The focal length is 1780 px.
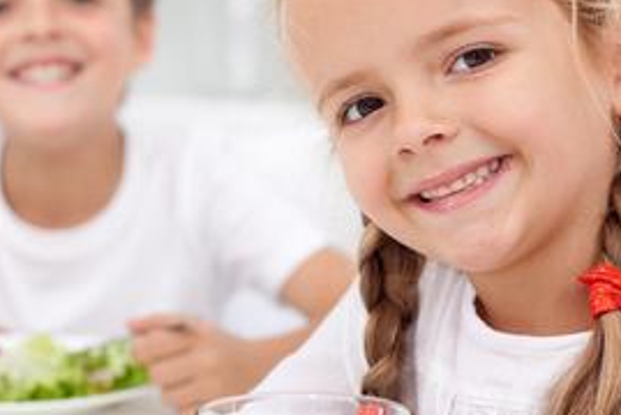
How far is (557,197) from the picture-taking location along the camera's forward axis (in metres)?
1.09

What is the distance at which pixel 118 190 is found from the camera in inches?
86.9

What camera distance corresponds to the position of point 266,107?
3.58 m

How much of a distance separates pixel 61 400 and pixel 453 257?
545 millimetres

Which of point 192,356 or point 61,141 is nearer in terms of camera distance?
point 192,356

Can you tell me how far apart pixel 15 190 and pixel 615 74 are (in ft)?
4.00

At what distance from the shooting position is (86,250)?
7.13 feet

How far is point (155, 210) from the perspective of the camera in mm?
2186

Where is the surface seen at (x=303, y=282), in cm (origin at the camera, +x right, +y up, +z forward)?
(-1, -9, 201)

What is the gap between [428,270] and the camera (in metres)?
1.25

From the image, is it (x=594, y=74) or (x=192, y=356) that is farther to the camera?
(x=192, y=356)

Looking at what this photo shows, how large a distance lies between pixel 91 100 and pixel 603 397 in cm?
122

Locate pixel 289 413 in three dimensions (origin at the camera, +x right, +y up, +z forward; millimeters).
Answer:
(-11, -106, 911)

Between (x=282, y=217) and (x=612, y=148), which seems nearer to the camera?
(x=612, y=148)

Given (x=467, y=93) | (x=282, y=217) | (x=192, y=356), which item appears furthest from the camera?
(x=282, y=217)

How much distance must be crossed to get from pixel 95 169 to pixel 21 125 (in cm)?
13

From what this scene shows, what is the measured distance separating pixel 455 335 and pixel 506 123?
0.20 meters

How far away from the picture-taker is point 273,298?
209 cm

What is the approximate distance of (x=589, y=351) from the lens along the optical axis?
1.06m

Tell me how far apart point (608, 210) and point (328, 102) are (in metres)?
0.20

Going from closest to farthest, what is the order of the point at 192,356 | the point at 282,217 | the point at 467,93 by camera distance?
the point at 467,93, the point at 192,356, the point at 282,217

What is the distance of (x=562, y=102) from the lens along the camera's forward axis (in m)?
1.08

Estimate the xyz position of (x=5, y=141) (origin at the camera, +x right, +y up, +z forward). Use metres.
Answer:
(-0.38, 0.08, 2.22)
